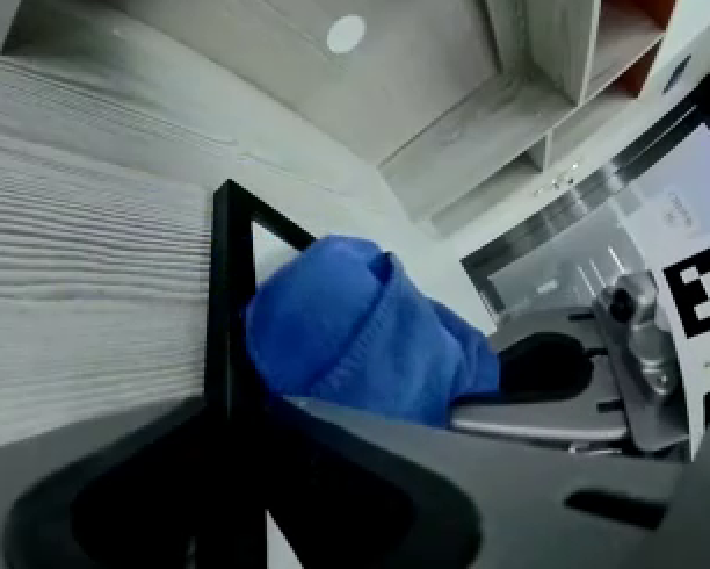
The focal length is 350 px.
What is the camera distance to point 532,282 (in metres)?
2.537

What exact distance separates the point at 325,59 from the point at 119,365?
16.07 inches

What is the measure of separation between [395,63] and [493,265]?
2380 millimetres

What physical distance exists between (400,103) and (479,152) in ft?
0.540

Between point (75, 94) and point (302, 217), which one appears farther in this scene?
point (302, 217)

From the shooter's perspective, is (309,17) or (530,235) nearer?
(309,17)

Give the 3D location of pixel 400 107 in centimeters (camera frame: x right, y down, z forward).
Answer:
(8.4, -27.6, 53.5)

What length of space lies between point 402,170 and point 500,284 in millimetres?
2208

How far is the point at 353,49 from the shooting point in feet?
1.237

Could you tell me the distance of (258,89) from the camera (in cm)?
35.4

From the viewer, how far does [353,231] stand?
1.106 ft

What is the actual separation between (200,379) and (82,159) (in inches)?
3.95

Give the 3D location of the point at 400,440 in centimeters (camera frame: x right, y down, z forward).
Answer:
(1.1, 3.5, 8.2)

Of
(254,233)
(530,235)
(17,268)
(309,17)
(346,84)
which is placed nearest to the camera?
(17,268)

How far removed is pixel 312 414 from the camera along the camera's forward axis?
94 millimetres

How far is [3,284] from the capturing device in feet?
0.208

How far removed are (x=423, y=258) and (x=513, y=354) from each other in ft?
1.099

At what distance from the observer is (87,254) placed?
92mm

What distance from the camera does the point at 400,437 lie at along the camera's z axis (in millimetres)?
83

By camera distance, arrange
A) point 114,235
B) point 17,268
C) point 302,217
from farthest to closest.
point 302,217 > point 114,235 > point 17,268

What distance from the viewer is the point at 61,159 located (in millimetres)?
95

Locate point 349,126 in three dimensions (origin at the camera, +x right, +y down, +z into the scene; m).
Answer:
(0.000, -0.241, 0.517)
